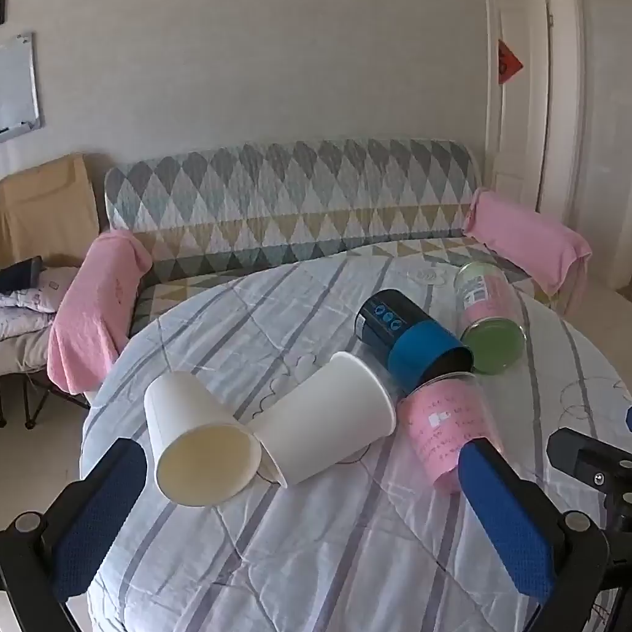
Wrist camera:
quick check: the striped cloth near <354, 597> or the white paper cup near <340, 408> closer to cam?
The striped cloth
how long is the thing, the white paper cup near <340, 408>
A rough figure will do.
3 in
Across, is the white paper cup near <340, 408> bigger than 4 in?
No
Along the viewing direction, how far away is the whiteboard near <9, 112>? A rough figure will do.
39 in
